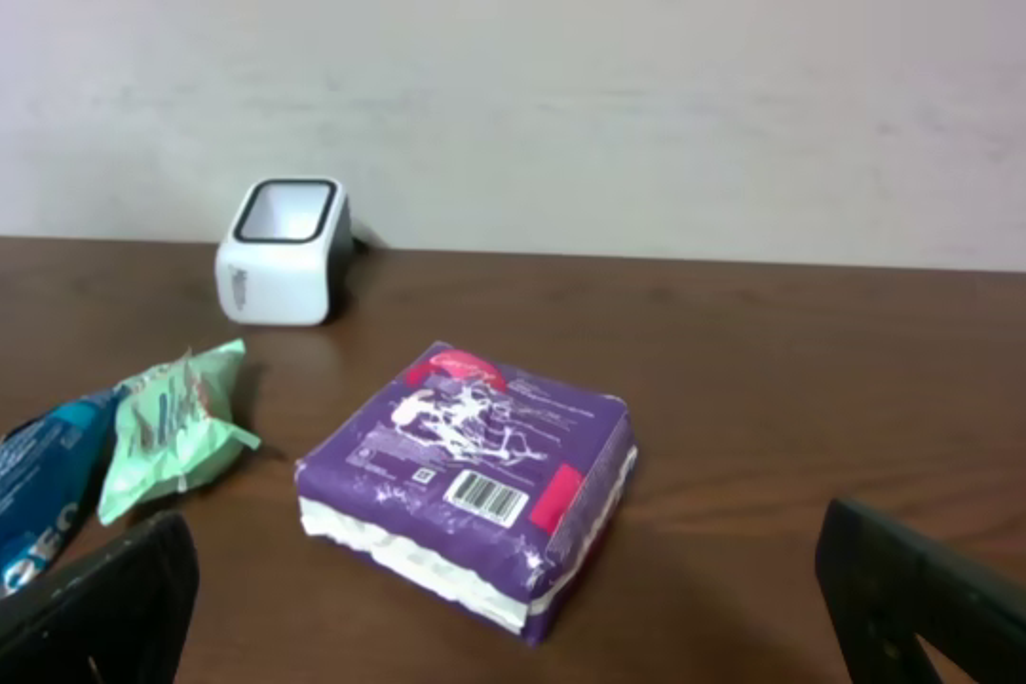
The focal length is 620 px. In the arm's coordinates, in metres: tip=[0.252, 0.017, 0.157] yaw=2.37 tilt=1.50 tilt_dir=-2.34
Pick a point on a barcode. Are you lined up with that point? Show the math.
Barcode: at (487, 496)
Spot straight below the gripper: below the image
Gap right in the image ≈ -0.006 m
Gap up in the image ≈ 0.124 m
Image right, in the arm's axes = (cos(yaw), sin(yaw)) = (cos(2.37), sin(2.37)) = (-0.717, 0.697)
Image up, in the arm's axes = (-sin(yaw), cos(yaw)) = (-0.697, -0.717)
Move = gap right × image right + gap up × image up = -0.006 × (-0.717, 0.697) + 0.124 × (-0.697, -0.717) = (-0.082, -0.093) m
New position = tip + move = (0.252, 0.017) + (-0.082, -0.093) = (0.170, -0.076) m
Distance to move = √((-0.082)² + (-0.093)²) = 0.124 m
Lined up (within 0.02 m)? 0.124 ≥ 0.02, so no
